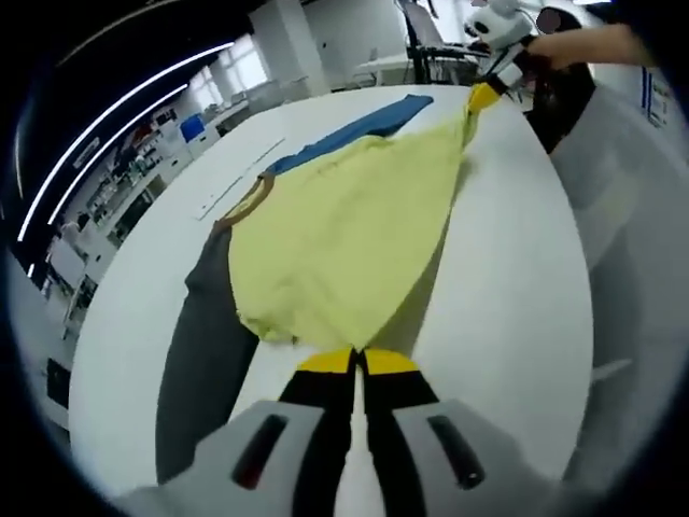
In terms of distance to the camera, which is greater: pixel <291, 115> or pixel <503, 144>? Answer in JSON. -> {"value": "pixel <291, 115>"}
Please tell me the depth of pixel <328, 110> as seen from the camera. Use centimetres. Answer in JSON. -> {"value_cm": 57.8}
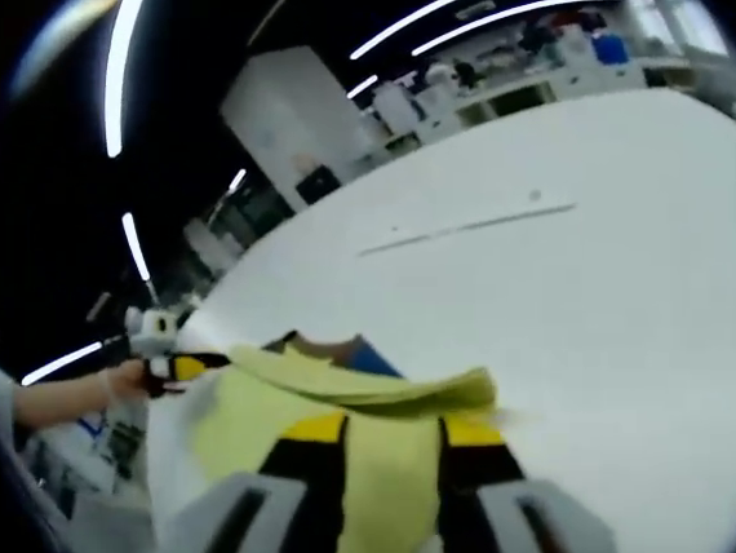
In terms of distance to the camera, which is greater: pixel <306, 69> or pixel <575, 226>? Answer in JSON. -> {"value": "pixel <306, 69>"}
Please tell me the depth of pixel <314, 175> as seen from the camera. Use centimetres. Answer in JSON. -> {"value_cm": 250.4}
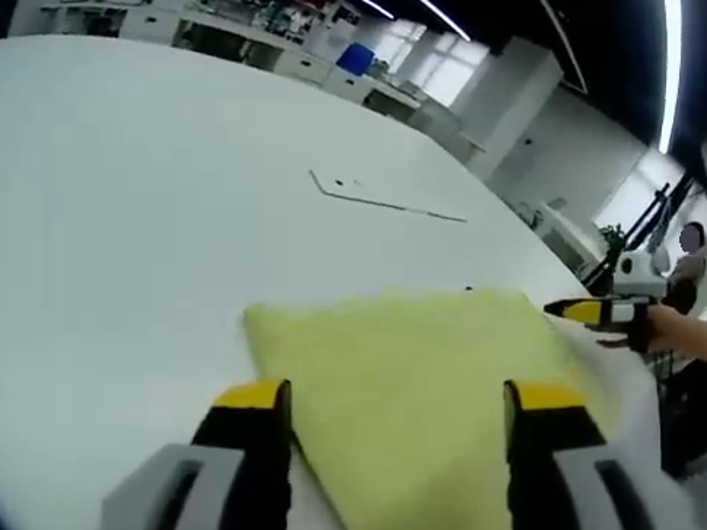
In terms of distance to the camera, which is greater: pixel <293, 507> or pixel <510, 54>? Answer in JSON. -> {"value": "pixel <510, 54>"}
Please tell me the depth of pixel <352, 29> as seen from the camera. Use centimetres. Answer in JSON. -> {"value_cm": 189.5}
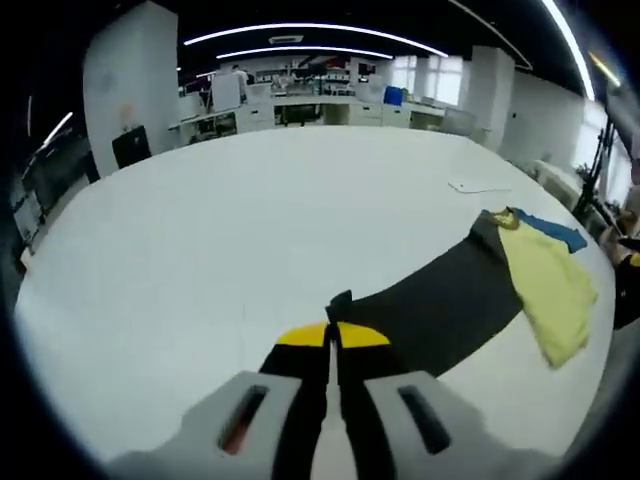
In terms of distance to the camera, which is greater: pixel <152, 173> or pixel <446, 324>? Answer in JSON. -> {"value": "pixel <152, 173>"}
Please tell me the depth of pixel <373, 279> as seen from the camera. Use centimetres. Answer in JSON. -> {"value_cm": 23.1}
